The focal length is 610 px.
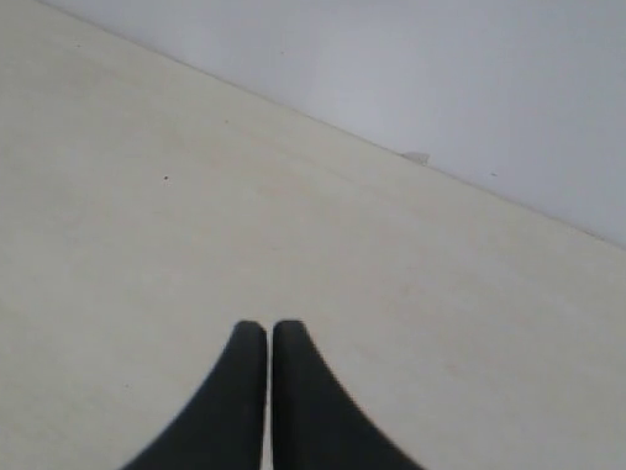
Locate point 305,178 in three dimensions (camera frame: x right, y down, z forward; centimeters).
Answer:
(-0.5, -4.1, 43.3)

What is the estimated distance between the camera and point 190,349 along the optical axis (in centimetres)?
31.2

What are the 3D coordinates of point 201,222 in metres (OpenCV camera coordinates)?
(-0.070, -0.008, 0.382)

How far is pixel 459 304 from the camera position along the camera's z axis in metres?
0.366

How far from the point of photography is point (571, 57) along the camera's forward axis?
14.84 inches

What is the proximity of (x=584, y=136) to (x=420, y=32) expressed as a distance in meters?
0.126

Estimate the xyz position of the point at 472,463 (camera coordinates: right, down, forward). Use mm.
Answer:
(73, 104, 293)

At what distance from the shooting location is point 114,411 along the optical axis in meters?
0.281

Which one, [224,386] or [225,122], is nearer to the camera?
[224,386]

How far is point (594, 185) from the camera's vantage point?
1.385 ft

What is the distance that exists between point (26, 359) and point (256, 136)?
0.777ft

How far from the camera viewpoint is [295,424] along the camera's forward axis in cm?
8.1

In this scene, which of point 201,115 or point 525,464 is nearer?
point 525,464

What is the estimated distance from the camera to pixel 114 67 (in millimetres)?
504

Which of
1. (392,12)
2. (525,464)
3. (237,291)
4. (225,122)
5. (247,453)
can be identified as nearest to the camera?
(247,453)

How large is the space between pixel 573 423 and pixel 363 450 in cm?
28.0

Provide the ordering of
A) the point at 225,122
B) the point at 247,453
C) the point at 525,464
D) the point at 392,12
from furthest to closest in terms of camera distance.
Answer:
the point at 225,122, the point at 392,12, the point at 525,464, the point at 247,453

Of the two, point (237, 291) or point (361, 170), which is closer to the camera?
point (237, 291)

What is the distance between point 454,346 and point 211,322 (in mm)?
133

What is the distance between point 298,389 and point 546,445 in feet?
0.839

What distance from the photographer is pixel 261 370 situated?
0.313 feet

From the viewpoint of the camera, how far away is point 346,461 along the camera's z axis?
73 mm

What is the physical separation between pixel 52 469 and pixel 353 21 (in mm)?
331
